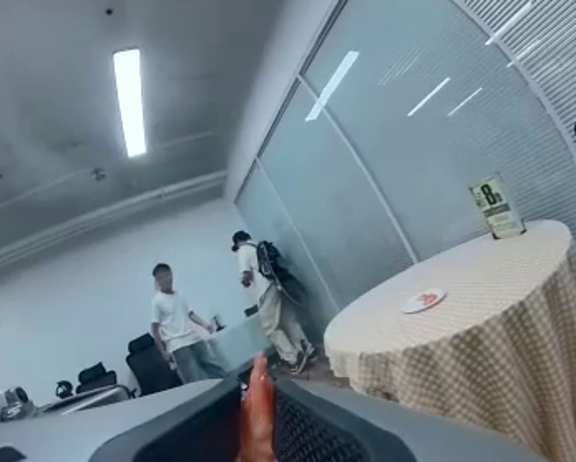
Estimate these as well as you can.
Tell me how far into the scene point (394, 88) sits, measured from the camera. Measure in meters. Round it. About 1.40 meters
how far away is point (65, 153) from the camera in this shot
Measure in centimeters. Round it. About 237 centimeters
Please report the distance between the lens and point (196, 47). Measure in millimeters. About 2354 millimeters
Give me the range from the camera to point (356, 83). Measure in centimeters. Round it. About 159 centimeters
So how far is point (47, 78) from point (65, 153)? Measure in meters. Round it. About 1.02 meters
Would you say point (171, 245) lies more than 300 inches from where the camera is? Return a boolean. False
